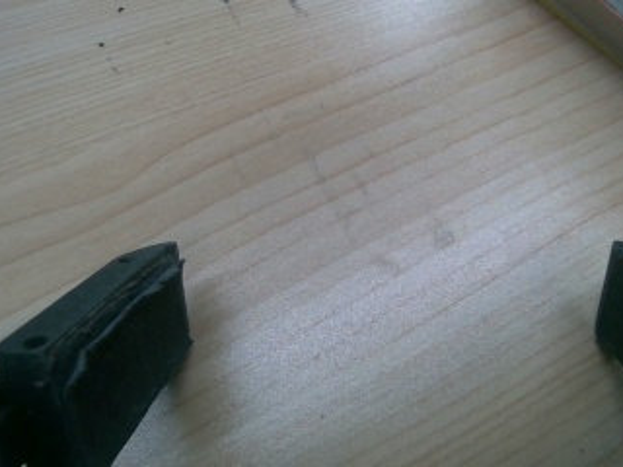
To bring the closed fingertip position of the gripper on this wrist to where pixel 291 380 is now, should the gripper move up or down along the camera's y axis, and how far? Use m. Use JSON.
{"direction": "down", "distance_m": 0.025}

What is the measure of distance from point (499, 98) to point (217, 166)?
0.085 m

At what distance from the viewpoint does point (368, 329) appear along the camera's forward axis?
9.7 centimetres

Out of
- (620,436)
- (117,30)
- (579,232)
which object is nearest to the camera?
(620,436)

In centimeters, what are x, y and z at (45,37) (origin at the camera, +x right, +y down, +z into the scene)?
(-8.8, -6.5, 14.8)

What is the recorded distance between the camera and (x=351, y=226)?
10.8 cm

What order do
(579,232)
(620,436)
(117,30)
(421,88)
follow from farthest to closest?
(117,30), (421,88), (579,232), (620,436)

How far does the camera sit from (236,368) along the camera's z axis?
0.314 ft

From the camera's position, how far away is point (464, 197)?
0.109 meters

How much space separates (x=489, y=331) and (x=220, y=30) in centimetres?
12.6

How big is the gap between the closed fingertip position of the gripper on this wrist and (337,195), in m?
0.021

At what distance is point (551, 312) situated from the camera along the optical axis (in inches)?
3.71

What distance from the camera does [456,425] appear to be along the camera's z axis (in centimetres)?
8.6

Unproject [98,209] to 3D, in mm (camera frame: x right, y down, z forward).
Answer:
(-56, -6, 117)

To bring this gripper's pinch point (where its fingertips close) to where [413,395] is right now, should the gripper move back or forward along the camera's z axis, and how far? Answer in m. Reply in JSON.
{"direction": "back", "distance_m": 0.023}

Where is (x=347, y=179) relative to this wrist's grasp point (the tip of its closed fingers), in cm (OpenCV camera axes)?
(-0.9, -2.2, 0.2)

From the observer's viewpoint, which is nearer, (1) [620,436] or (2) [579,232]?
(1) [620,436]

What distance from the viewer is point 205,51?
140mm

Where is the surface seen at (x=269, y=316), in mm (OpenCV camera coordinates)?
(-10, 19, 100)

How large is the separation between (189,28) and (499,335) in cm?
13.5

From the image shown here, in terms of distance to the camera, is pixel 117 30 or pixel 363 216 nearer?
pixel 363 216

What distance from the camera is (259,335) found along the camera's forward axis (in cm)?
9.8

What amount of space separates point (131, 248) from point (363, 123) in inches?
2.80

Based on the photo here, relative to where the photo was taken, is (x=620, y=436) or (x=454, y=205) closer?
(x=620, y=436)

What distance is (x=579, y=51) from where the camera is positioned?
129 mm

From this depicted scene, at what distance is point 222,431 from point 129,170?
7.4 centimetres
